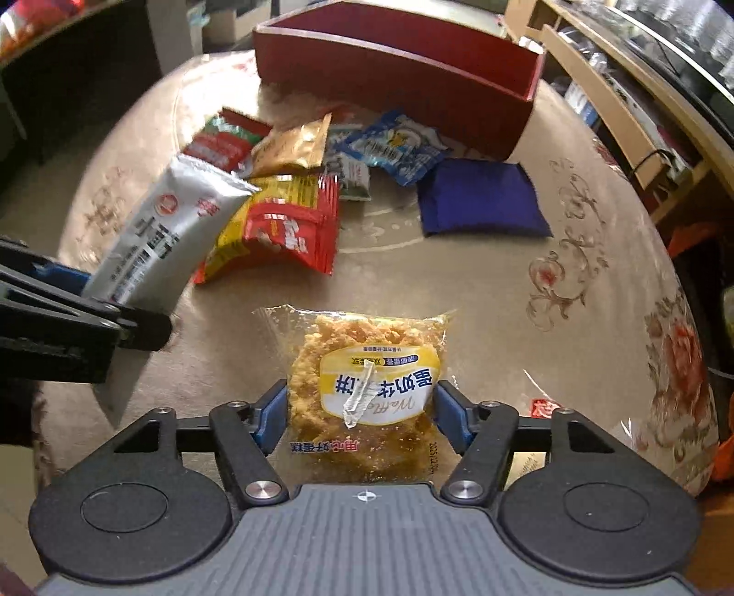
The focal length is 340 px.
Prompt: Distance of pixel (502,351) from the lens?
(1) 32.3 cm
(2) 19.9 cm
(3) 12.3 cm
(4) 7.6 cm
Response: 2

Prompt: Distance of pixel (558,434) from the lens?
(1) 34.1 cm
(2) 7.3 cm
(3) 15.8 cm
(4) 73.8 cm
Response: 2

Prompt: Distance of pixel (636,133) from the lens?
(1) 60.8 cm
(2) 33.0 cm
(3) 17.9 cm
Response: 2

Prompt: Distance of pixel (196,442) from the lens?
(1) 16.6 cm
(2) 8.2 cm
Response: 2

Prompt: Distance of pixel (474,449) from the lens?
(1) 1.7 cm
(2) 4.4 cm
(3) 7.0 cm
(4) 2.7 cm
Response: 3

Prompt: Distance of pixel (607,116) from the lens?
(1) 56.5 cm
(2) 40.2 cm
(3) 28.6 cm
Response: 2

